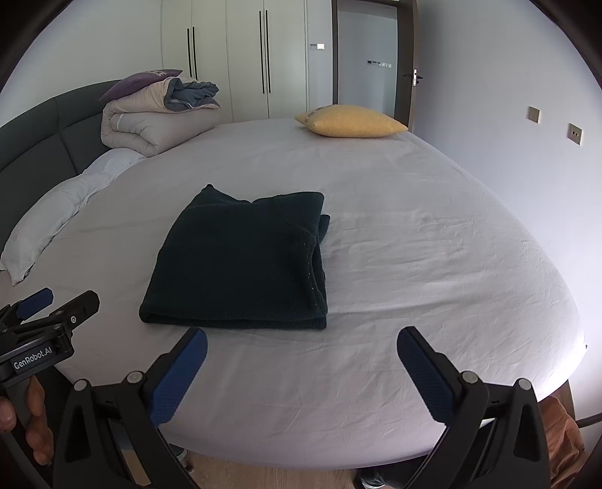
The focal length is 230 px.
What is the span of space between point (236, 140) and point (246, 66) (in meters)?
1.70

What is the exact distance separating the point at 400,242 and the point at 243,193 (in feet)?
1.10

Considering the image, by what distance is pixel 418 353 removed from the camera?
86mm

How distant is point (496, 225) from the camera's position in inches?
15.01

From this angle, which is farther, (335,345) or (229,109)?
(229,109)

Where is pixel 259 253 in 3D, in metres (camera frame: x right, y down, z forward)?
(-0.048, -0.006, 0.256)

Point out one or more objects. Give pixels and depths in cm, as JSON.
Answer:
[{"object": "grey bed sheet", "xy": [414, 263], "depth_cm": 30.3}, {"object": "dark green garment", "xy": [244, 263], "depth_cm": 24.8}, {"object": "yellow pillow", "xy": [350, 120], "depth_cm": 79.0}]

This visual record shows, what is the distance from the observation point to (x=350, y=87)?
2589 mm

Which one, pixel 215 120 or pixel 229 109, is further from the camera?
pixel 229 109

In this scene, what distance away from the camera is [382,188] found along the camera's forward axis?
1.606ft

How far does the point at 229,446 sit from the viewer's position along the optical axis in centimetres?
14.2

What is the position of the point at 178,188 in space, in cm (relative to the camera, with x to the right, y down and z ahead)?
(-34.1, -19.5, 54.9)

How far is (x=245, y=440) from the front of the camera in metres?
0.15

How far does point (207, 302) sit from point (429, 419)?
247mm

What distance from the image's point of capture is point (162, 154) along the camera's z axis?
3.142ft

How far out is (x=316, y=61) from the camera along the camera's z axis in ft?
6.67

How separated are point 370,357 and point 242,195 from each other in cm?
40.8

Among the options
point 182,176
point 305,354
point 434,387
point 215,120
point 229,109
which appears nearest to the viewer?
point 434,387
